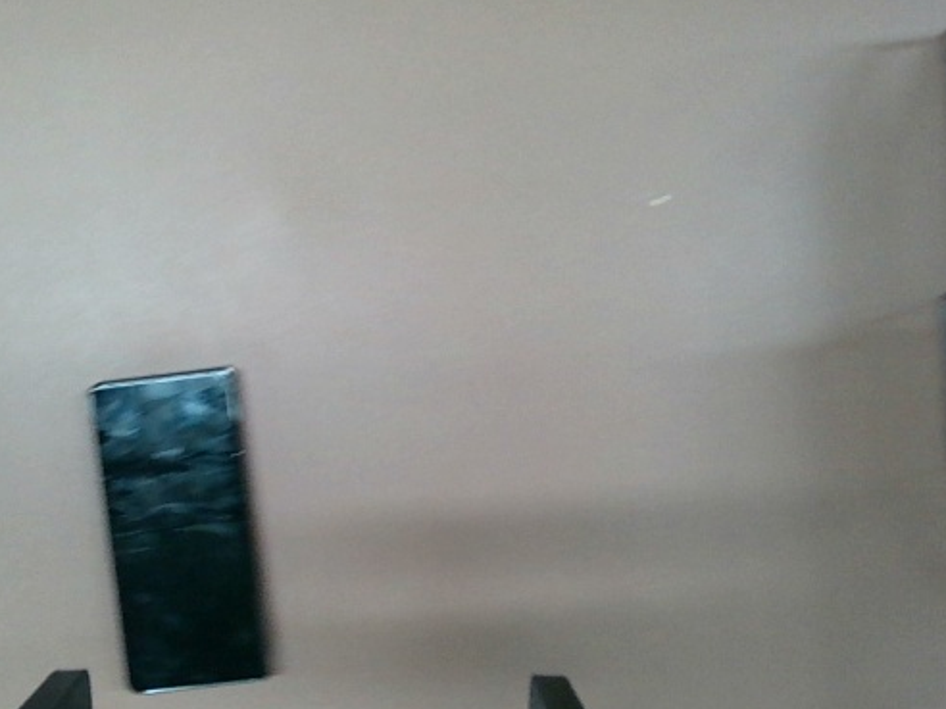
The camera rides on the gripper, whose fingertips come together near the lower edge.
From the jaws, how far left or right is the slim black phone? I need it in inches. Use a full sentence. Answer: I need to move sideways to line up with the slim black phone, and the move is 3.2 in to the left.
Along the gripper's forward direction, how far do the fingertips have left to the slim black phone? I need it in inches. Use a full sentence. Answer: The fingertips would draw even with the slim black phone after a forward move of 8.5 in.
